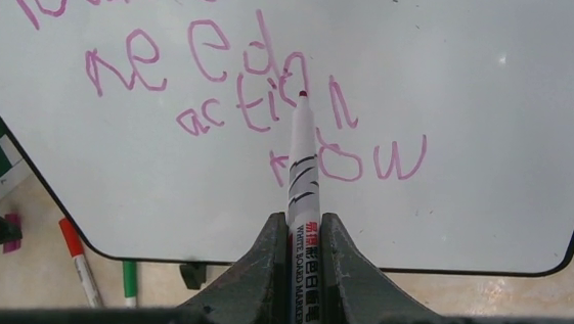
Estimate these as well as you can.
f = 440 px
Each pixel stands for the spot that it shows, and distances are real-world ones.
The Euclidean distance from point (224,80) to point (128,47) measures 6 cm.
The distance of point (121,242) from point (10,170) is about 18 cm.
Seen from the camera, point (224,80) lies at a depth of 27 cm.
